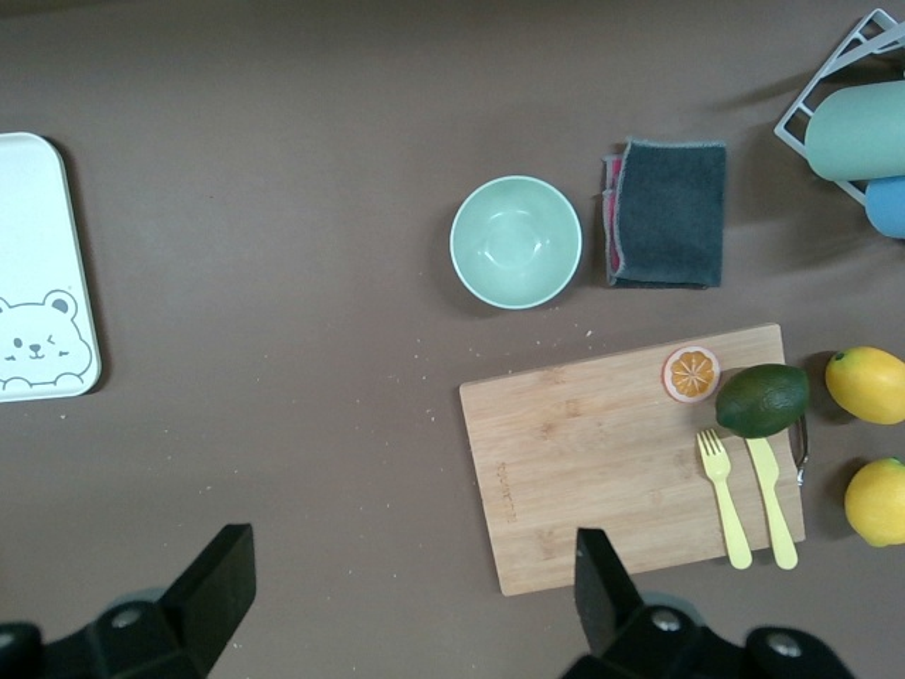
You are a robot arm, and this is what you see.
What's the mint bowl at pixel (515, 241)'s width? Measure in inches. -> Roughly 4.7 inches.
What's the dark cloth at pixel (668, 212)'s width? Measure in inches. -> Roughly 4.7 inches.
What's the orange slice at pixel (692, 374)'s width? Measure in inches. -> Roughly 2.3 inches.
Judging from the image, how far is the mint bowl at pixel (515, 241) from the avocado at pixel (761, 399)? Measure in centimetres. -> The distance is about 27.0 centimetres.
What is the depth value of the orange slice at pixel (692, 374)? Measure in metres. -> I'd say 0.546 metres.
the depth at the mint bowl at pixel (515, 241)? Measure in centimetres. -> Depth: 53.5 centimetres.
